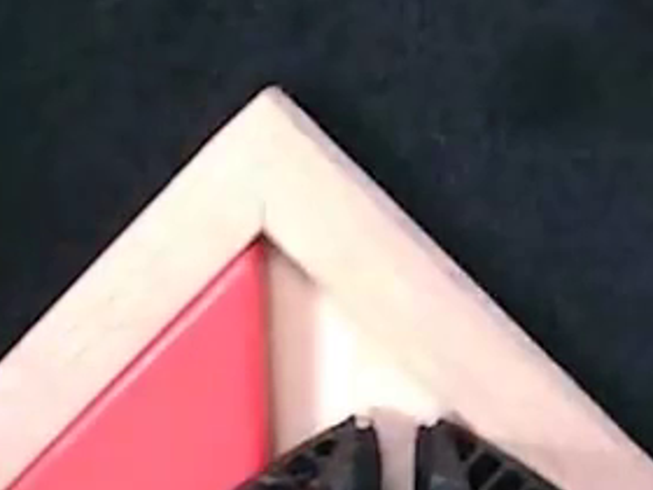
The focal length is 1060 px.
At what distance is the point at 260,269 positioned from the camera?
0.121m

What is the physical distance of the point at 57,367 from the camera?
4.93 inches

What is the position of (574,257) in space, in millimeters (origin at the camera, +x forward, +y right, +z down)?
(121, 29, 1)

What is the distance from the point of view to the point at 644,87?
0.380 ft

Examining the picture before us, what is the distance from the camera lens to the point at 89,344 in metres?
0.124

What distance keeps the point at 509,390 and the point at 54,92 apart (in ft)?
0.198

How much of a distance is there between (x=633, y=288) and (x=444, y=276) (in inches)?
0.89

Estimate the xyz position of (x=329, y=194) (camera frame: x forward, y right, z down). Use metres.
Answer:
(0.119, 0.000, -0.006)

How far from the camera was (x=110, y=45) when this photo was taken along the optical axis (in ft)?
0.388

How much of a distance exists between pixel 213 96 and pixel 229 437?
1.53 inches

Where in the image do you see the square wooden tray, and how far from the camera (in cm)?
[493,367], 12.2 cm

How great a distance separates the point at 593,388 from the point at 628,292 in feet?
0.041

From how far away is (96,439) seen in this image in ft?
0.411

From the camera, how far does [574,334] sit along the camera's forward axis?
123mm

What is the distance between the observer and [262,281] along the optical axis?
12.1cm
